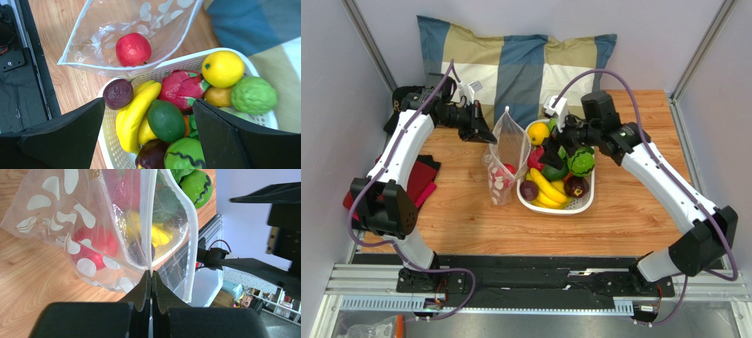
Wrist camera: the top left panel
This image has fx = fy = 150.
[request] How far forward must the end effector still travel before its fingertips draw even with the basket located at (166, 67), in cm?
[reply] 15.9 cm.
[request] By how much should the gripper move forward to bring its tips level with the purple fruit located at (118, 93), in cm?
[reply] 8.7 cm.
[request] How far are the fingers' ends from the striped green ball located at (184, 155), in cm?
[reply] 13.7 cm.
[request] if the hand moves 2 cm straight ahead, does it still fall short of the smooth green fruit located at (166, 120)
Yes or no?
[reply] Yes.
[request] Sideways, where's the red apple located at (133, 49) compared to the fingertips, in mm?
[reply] 30 mm to the left.
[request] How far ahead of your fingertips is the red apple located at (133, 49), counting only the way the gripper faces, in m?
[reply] 0.168 m.
